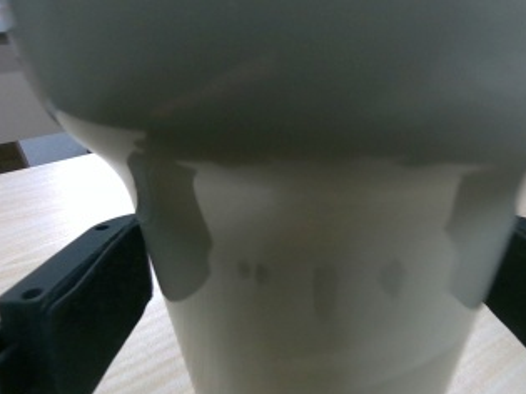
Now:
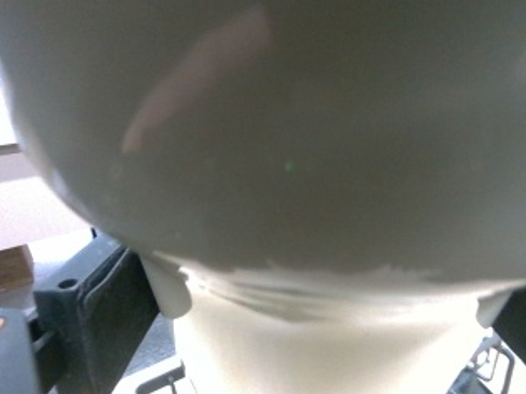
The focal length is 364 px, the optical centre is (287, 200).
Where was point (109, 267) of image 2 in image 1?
on the gripper
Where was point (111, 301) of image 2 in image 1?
on the gripper
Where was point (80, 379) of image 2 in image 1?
on the gripper
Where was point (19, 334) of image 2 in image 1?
on the gripper
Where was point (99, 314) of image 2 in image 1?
on the gripper
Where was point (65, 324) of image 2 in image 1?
on the gripper
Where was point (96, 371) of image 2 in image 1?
on the gripper
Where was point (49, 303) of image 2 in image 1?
on the gripper
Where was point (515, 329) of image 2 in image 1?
on the gripper
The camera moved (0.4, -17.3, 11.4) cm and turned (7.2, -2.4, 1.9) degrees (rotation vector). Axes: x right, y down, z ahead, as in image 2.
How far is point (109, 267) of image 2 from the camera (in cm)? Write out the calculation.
Same point in image 1: it moves with the camera, so can't triangulate
Estimated depth: about 7.3 cm
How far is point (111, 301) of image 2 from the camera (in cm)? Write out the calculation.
Same point in image 1: it moves with the camera, so can't triangulate
Estimated depth: about 7.2 cm
